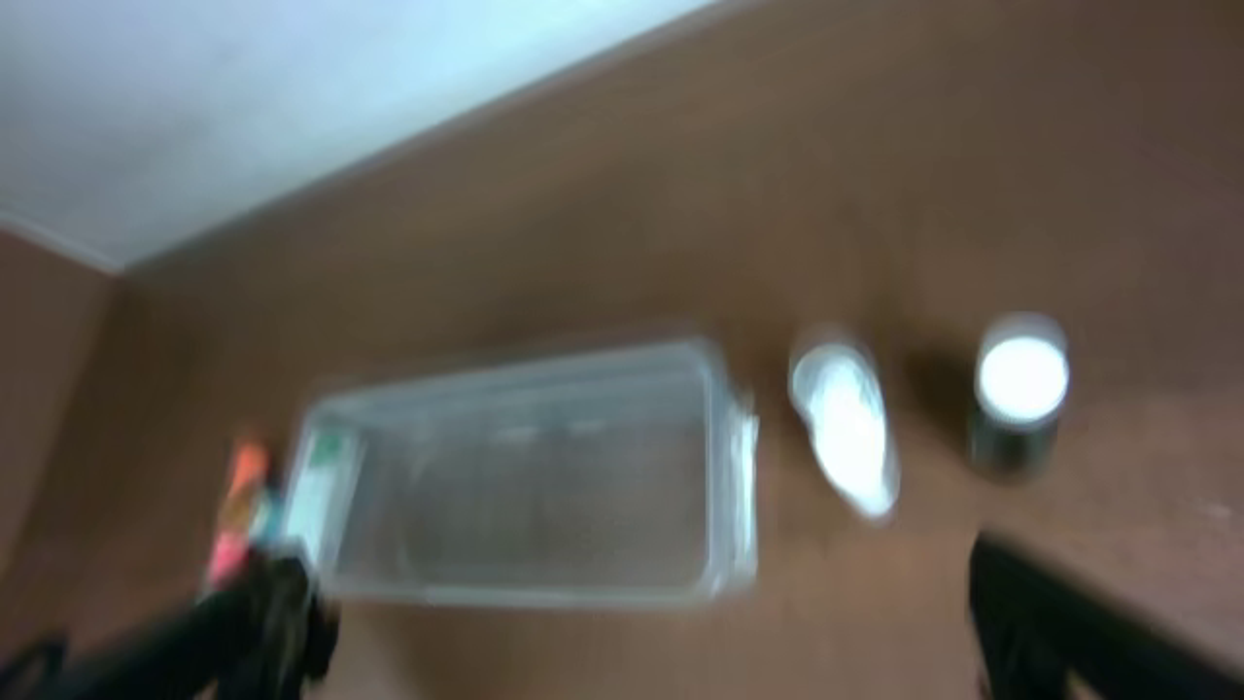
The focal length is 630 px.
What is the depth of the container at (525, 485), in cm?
43.9
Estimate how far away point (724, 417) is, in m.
0.34
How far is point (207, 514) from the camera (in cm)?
62.8
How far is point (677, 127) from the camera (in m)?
0.52
